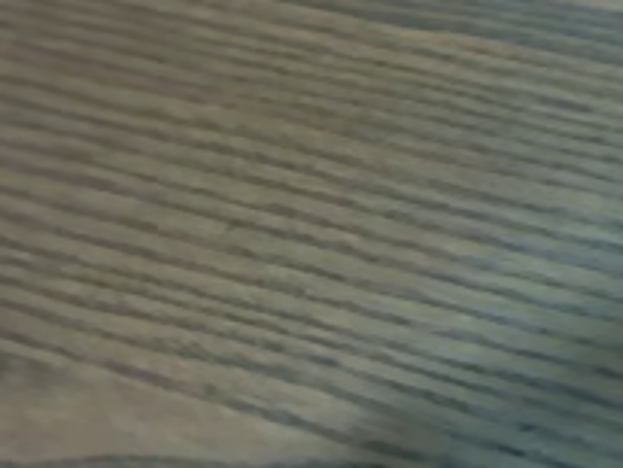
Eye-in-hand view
Operator: Need depth of the point at <278, 244> from the camera. Use centimetres.
Robot: The depth is 19cm.
Operator: How far back from the lens is the point at <381, 341> in centimetres?
Robot: The camera is 18cm from the point at <381, 341>.
Operator: is the point at <338, 126> closer than 40cm to the camera
Reply YES or NO.
Robot: YES
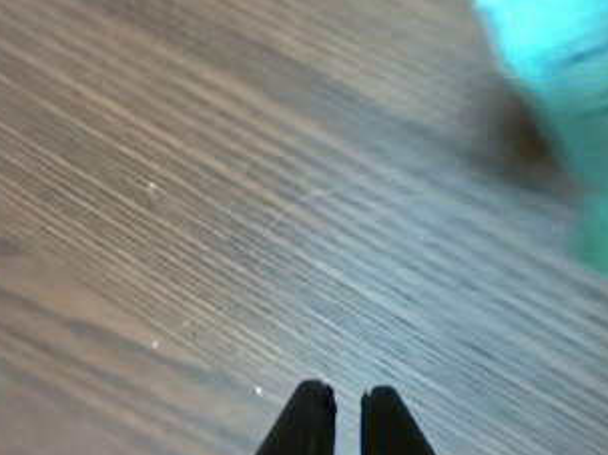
Operator: Need depth of the point at <13, 117> from the camera. Use centimetres.
Robot: The depth is 17cm.
Operator: How far back from the lens is the point at <442, 207> in centimetres?
Robot: The camera is 12cm from the point at <442, 207>.
Operator: is the point at <534, 287> closer than 30cm to the camera
Reply YES or NO.
Robot: YES
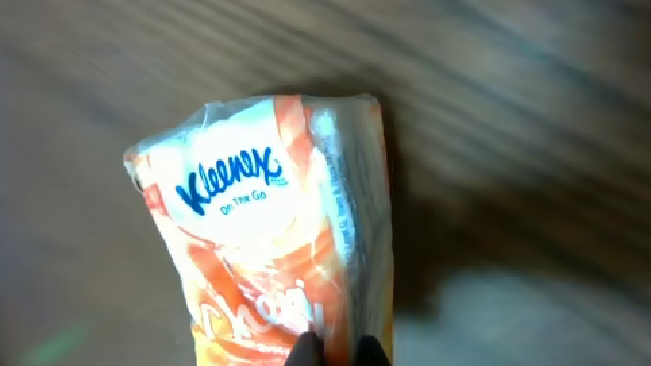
Operator: Need depth of the point at <184, 176> from the camera. Use centimetres.
Robot: The depth is 9cm.
Operator: How far back from the lens is the point at <507, 85> in centimetres?
Robot: The camera is 8cm from the point at <507, 85>.
Operator: is the point at <226, 35> closer than 7cm to the camera
Reply YES or NO.
Robot: NO
